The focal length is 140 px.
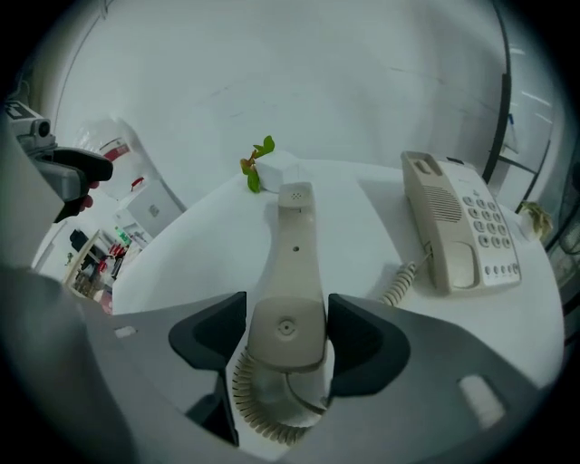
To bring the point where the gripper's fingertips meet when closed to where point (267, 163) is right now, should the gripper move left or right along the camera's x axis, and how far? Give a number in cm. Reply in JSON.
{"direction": "left", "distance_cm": 3.0}

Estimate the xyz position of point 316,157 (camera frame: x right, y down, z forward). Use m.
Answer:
(0.124, -0.309, 0.549)

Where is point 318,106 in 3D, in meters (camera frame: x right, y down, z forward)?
(0.113, -0.455, 0.405)

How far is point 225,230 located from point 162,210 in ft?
2.38

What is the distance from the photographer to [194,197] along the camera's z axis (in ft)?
2.29

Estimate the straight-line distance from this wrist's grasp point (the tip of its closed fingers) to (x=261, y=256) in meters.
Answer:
0.07

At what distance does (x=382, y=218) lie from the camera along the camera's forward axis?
17.0cm

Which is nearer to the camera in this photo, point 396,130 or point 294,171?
point 294,171

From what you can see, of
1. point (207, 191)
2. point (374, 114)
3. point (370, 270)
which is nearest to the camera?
point (370, 270)

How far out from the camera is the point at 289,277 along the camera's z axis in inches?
4.17

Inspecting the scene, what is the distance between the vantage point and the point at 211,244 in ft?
0.67

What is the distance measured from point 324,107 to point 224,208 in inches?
20.16

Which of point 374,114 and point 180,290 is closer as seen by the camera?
point 180,290

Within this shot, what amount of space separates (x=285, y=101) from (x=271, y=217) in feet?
1.59

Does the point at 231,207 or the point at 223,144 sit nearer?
the point at 231,207

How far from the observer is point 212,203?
0.30 m

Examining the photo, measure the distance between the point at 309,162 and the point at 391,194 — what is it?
232 mm

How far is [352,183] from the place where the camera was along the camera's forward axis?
24.5 centimetres

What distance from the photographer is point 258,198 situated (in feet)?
0.88

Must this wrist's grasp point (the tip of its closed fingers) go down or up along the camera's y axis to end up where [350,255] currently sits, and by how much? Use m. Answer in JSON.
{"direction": "up", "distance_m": 0.023}

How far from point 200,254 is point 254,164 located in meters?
0.20

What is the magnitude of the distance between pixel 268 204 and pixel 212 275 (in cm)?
15.1

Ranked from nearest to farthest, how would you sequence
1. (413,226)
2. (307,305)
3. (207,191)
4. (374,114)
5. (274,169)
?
(307,305) < (413,226) < (274,169) < (374,114) < (207,191)

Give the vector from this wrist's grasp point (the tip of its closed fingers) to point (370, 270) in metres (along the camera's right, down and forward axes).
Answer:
(0.093, -0.009, 0.021)

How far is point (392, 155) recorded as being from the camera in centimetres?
50.2

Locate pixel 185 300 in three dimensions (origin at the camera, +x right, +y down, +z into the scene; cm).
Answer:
(-13.5, 9.5, 14.3)

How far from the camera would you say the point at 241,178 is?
0.38 m
